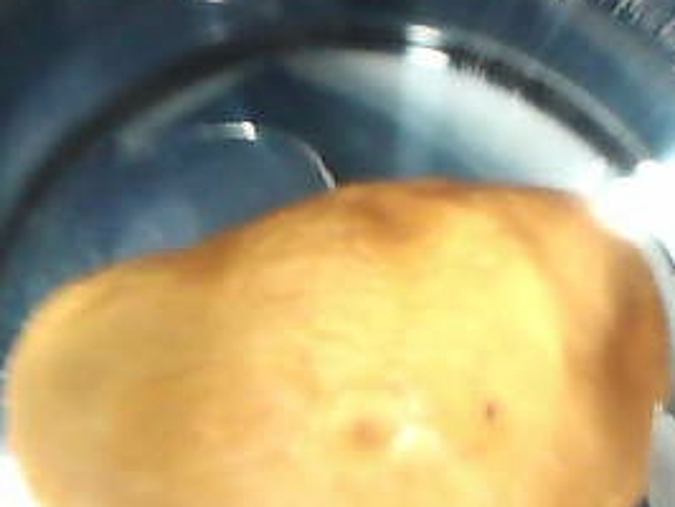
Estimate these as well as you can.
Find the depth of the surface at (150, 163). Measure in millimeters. 220 millimeters.
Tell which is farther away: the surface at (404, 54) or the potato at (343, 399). The surface at (404, 54).
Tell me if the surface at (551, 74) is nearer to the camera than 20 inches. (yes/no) Yes.
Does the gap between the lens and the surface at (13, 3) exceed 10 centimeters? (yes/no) Yes.
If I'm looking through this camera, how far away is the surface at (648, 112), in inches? 8.4 inches.
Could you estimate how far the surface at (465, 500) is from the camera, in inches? 5.7 inches.
